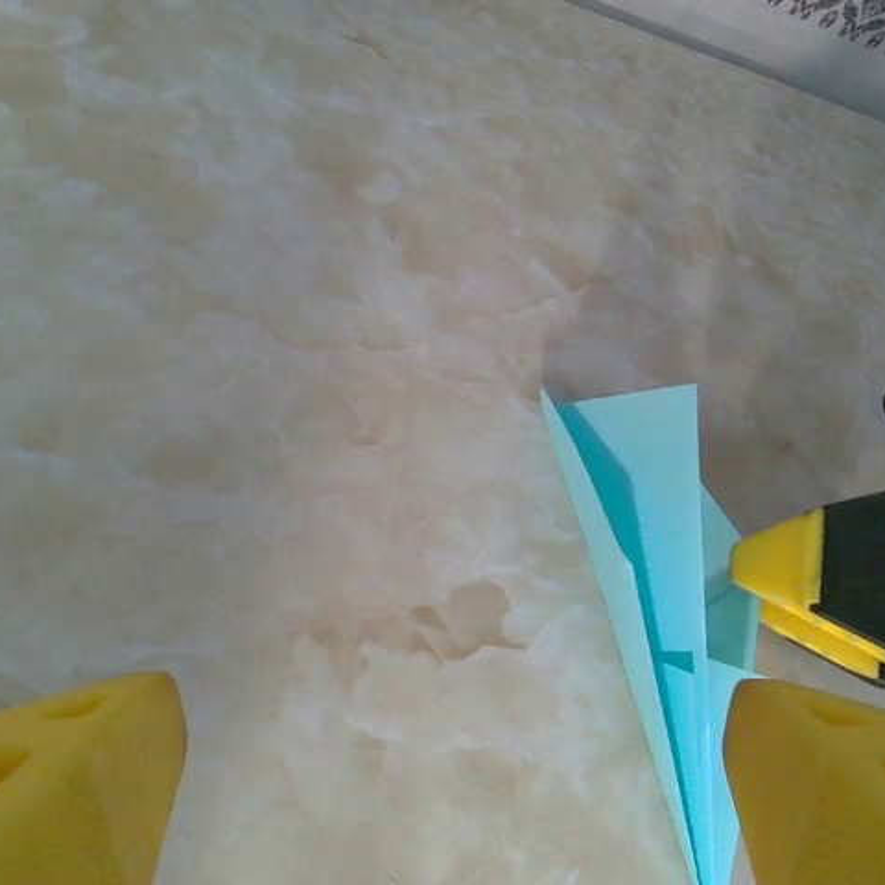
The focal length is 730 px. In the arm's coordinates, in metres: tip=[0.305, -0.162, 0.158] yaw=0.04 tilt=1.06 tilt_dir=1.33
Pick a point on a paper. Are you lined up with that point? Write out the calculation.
Paper: pixel (659, 535)
Where the gripper would land, going straight down: (231, 801)
Gap right in the picture ~ 0.131 m
Gap up in the picture ~ 0.091 m
Picture right, in the arm's axes = (cos(yaw), sin(yaw)) = (cos(0.04), sin(0.04)) = (0.999, 0.040)
Picture up, in the arm's axes = (-sin(yaw), cos(yaw)) = (-0.040, 0.999)
Move = gap right * picture right + gap up * picture up = 0.131 * (0.999, 0.040) + 0.091 * (-0.040, 0.999) = (0.127, 0.096) m
Goal = tip + move = (0.305, -0.162) + (0.127, 0.096) = (0.432, -0.066) m
Length of the move = sqrt(0.127**2 + 0.096**2) = 0.159 m
Lined up (within 0.02 m)? 0.159 >= 0.02, so no
